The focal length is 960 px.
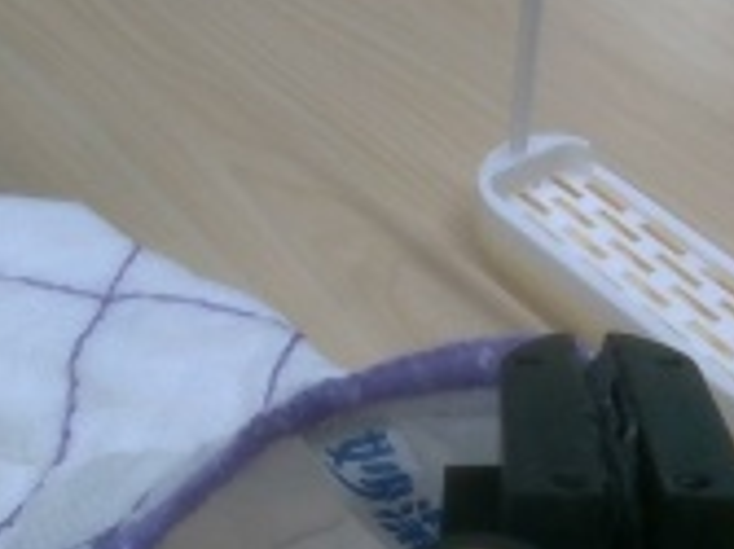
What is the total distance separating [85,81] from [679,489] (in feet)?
1.379

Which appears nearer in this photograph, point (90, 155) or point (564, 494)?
point (564, 494)

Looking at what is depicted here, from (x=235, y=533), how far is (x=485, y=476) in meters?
0.097

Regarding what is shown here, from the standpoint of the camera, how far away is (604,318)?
32.5 cm

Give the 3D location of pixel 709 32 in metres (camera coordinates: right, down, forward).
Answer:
(0.186, -0.131, 0.507)

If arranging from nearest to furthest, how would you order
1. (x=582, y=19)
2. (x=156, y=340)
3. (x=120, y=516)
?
1. (x=120, y=516)
2. (x=156, y=340)
3. (x=582, y=19)

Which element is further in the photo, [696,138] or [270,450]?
[696,138]

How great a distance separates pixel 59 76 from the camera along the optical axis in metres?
0.456

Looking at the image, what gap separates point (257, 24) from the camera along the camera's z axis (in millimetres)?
495

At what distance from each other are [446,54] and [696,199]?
15.1 centimetres

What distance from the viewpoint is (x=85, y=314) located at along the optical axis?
0.713 ft

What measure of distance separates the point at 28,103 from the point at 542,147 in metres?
0.223

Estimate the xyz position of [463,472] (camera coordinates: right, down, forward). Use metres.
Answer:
(0.009, 0.019, 0.088)

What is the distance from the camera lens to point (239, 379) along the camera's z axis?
20.9 centimetres

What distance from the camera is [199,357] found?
212 millimetres

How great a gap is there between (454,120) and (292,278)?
0.411ft

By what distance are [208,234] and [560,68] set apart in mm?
203

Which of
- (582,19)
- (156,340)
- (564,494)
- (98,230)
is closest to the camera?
(564,494)

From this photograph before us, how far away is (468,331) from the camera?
1.116 ft

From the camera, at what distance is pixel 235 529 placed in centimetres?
17.3

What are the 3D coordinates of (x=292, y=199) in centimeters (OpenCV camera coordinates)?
(-2.8, -2.9, 39.4)

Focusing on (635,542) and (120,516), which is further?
(120,516)

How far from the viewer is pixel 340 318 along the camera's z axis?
345 mm
